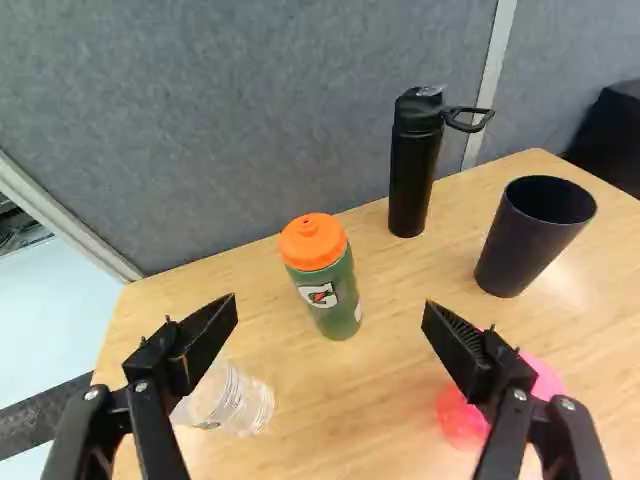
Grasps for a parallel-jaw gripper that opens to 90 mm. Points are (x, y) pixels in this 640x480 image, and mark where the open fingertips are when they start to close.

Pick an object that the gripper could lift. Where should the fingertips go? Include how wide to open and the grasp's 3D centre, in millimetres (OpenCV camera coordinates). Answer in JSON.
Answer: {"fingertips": [[271, 258], [354, 232]], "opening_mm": 90, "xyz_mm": [-16, -4, 245]}

